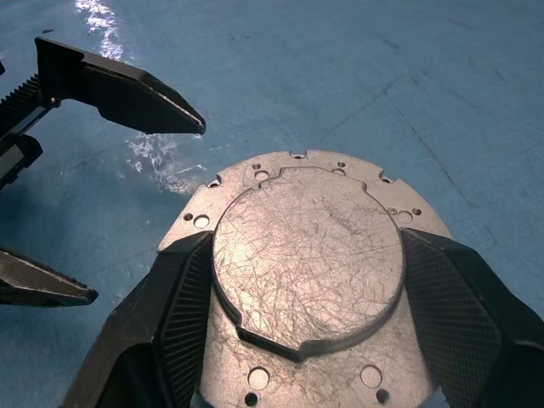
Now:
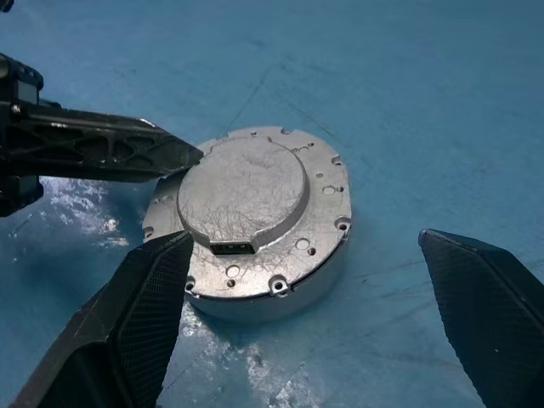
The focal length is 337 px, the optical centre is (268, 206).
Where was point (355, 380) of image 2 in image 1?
out of view
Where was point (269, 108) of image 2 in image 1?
[384, 124]
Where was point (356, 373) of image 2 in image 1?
out of view
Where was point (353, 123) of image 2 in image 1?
[486, 177]
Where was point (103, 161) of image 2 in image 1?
moved
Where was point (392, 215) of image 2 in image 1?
hidden
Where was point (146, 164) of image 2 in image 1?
moved
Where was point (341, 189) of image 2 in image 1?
moved
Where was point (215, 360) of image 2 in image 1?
out of view
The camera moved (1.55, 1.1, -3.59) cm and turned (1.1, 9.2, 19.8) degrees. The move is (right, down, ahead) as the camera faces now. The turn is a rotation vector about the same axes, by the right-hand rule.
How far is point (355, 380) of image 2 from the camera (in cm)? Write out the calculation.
Match in image 1: out of view, so can't triangulate
Depth ≈ 13.8 cm
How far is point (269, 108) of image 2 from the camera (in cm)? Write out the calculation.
Match in image 1: (384, 124)
Lens distortion: small
Without the rotation = (384, 124) rotated by (-1.1, -9.2, -19.8) degrees = (295, 109)
Parallax in x = 295 - 269 = 26 px
Pixels from centre = 295 - 268 = 27 px
Depth = (focal length * move right - pixels from centre * move ahead) / parallax = (337 * 1.55 - 27 * (-3.59)) / 26 = (522.35 - (-96.93)) / 26 = 619.28 / 26 = 23.8 cm
